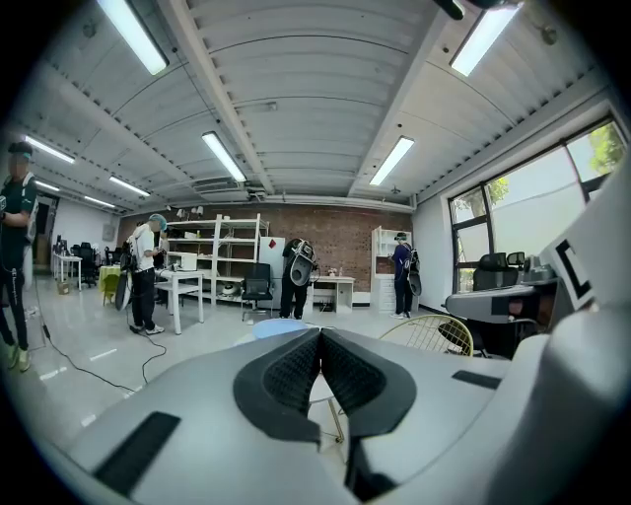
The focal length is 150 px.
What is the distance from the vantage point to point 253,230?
11.144 feet

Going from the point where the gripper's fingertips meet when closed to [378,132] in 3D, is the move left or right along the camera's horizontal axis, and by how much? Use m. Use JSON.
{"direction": "right", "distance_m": 0.749}

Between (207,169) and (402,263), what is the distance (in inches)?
168.48

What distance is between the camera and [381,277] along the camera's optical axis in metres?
3.028

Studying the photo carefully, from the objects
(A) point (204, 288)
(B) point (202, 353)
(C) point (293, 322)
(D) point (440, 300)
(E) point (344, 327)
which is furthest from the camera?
(A) point (204, 288)

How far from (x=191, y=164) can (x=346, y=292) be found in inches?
163.22

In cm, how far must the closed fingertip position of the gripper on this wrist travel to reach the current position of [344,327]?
231.6

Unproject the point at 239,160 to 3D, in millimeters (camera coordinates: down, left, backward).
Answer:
(-1728, 1451, -2276)

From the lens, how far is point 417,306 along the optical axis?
109.34 inches

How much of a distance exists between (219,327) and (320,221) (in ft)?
9.531

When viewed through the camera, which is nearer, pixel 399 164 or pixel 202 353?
pixel 202 353

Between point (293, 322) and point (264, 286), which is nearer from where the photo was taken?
point (293, 322)

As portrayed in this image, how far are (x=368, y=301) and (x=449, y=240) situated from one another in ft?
7.196

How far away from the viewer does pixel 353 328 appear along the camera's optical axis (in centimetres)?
207.8

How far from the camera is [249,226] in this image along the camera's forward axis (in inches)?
126.52

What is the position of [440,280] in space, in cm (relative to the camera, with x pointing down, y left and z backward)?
(53.3, -246.5, -249.7)

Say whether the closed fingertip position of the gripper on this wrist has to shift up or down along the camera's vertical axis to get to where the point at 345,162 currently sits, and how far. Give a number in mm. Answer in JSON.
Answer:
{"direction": "up", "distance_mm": 1698}

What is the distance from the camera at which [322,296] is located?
320.4cm

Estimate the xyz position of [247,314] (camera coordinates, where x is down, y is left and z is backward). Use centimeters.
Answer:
(106.7, 125.0, -240.3)

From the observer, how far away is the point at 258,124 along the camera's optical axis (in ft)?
5.180

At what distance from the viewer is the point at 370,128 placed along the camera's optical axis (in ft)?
5.264

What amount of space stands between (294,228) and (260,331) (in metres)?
3.055

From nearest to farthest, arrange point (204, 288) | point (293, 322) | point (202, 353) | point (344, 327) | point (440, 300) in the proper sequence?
1. point (293, 322)
2. point (202, 353)
3. point (344, 327)
4. point (440, 300)
5. point (204, 288)

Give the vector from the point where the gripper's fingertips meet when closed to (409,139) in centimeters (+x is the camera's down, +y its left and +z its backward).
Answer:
(-142.2, -107.9, -123.4)

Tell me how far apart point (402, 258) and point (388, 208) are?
1433mm

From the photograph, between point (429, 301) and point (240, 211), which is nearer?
point (429, 301)

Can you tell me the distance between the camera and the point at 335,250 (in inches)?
135.03
